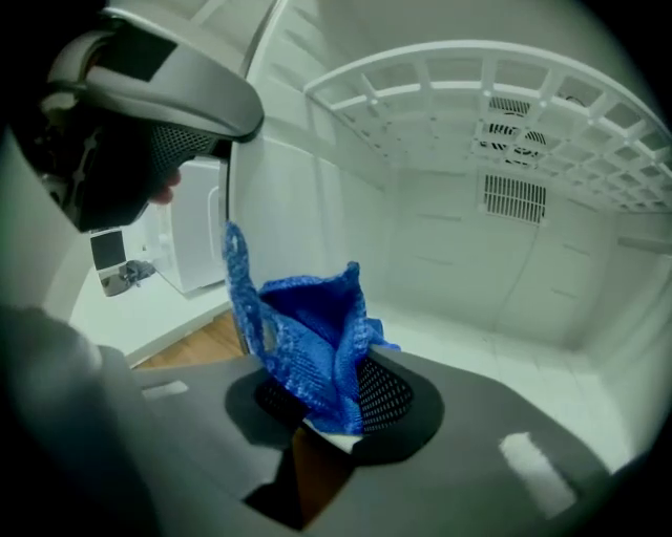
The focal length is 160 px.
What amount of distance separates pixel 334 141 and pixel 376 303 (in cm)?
20.5

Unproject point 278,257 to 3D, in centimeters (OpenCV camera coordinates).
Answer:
(-3.6, -0.5, 9.3)

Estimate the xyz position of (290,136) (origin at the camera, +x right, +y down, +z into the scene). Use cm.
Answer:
(-2.9, -7.7, 7.7)

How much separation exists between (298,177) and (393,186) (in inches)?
6.73

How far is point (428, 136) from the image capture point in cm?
10.9

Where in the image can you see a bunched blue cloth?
(311, 335)

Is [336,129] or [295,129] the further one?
[336,129]

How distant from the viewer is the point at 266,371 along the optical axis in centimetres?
6.4

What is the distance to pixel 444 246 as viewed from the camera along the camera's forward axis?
7.55 inches

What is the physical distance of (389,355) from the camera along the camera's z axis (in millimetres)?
80

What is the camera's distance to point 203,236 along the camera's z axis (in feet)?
0.836

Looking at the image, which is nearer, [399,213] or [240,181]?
[240,181]

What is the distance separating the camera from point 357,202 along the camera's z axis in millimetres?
153

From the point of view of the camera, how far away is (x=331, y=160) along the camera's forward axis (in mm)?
110

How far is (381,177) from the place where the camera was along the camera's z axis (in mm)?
188

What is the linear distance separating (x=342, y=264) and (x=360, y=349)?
0.279ft

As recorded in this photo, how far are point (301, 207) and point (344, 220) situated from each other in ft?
0.170

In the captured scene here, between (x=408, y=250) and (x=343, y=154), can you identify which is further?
(x=408, y=250)
